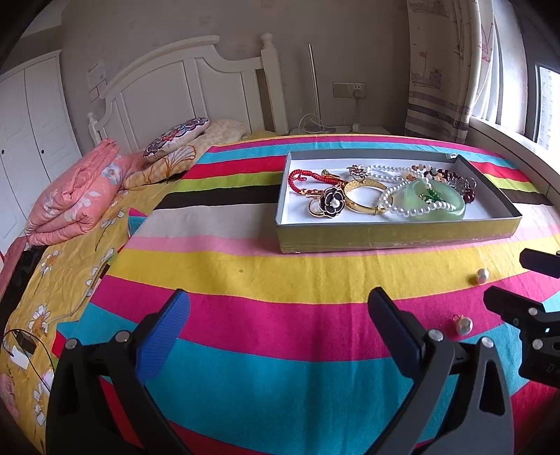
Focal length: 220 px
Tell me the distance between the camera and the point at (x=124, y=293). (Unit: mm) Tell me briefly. About 174 mm.
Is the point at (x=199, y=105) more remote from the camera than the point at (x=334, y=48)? Yes
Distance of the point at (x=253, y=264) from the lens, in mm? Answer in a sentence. The point at (x=253, y=264) sits about 185 mm away.
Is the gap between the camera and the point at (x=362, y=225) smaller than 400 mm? Yes
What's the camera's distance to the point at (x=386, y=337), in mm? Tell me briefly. About 81 mm from the camera.
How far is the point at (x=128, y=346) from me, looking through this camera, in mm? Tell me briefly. 58 mm, roughly.
